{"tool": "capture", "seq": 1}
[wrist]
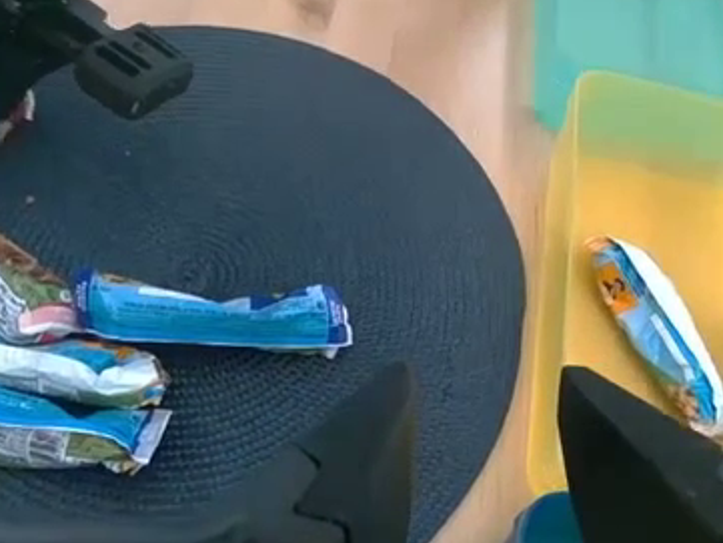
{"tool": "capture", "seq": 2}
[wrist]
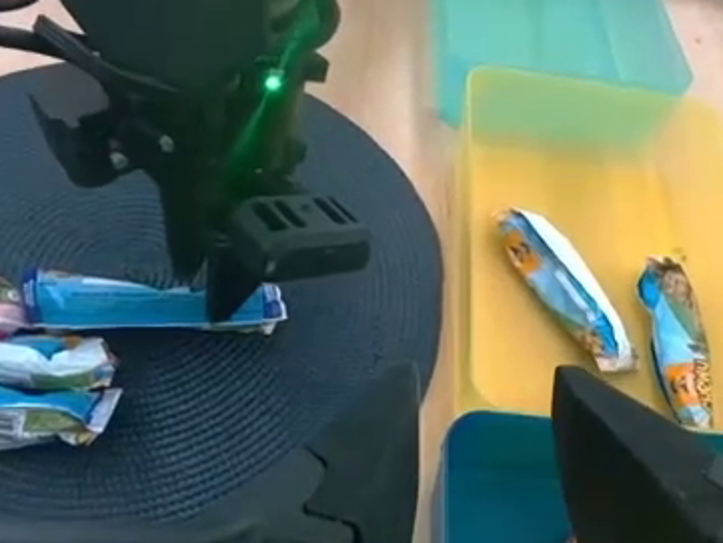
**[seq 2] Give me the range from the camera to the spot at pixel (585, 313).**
approx. 388 mm

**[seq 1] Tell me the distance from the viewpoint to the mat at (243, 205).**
approx. 392 mm

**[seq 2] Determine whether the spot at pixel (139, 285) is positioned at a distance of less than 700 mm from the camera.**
yes

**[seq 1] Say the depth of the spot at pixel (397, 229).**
approx. 394 mm

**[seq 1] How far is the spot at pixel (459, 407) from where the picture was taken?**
approx. 342 mm

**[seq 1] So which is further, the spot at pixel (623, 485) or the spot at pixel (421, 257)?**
the spot at pixel (421, 257)

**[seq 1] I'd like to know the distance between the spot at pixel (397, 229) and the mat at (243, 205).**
approx. 93 mm

